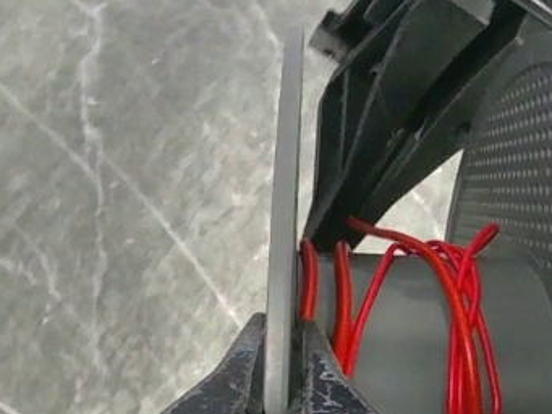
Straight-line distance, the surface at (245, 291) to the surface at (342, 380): 49.8 centimetres.
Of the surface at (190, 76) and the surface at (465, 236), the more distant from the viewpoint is the surface at (190, 76).
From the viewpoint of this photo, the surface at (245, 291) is 59.6 centimetres away.
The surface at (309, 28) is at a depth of 76.2 centimetres.
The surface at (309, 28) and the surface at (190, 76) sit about 15.4 centimetres from each other.
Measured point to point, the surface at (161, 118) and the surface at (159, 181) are 6.8 centimetres apart.
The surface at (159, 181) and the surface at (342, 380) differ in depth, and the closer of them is the surface at (342, 380).
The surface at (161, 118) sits 65.7 centimetres from the camera.
